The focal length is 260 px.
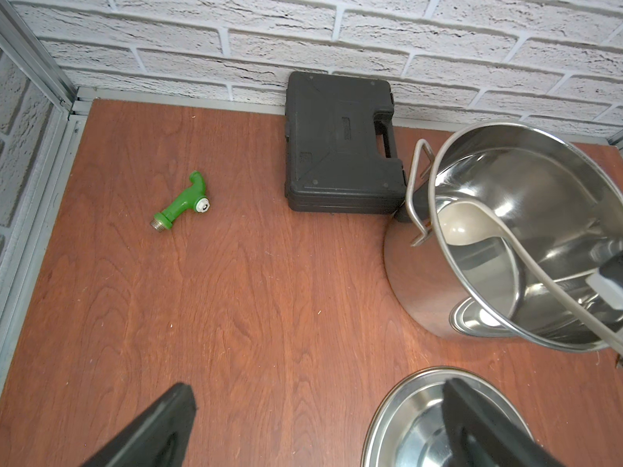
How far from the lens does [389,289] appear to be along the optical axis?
16.19 inches

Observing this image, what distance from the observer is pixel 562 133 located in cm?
60.1

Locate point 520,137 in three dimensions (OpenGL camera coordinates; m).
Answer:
(0.275, 0.118, -0.338)

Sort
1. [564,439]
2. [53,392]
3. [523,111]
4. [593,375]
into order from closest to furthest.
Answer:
[53,392] < [564,439] < [593,375] < [523,111]

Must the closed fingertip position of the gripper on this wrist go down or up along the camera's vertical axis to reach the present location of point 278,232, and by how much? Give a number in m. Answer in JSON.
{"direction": "up", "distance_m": 0.053}

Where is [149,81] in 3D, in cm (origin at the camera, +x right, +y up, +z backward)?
(-29.4, 25.8, -49.5)

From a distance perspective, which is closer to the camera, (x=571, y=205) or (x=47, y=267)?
(x=571, y=205)

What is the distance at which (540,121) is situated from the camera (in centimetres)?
57.0

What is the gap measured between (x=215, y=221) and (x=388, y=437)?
1.249 feet

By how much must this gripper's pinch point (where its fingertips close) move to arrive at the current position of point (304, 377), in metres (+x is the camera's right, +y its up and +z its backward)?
(-0.013, -0.133, -0.263)

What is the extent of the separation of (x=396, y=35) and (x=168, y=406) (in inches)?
20.39

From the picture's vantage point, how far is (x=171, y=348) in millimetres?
353

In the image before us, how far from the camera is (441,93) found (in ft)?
1.676

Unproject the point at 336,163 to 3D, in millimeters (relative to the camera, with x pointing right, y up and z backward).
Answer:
(38, 101, -407)

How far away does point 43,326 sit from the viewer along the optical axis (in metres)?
0.348

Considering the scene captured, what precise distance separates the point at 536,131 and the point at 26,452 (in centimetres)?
71.0

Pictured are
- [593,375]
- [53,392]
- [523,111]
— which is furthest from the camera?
[523,111]

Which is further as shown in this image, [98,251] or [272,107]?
[272,107]

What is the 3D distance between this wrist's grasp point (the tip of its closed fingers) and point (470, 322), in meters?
0.265

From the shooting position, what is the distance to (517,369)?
39.0cm

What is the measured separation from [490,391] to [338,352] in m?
0.232

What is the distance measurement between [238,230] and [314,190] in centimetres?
13.5

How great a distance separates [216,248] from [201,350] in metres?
0.135

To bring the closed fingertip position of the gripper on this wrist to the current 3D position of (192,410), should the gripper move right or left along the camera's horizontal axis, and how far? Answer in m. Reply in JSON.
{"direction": "left", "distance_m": 0.046}

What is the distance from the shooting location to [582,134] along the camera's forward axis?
1.989 ft

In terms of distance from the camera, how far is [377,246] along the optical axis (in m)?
0.436

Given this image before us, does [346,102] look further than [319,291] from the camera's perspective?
Yes
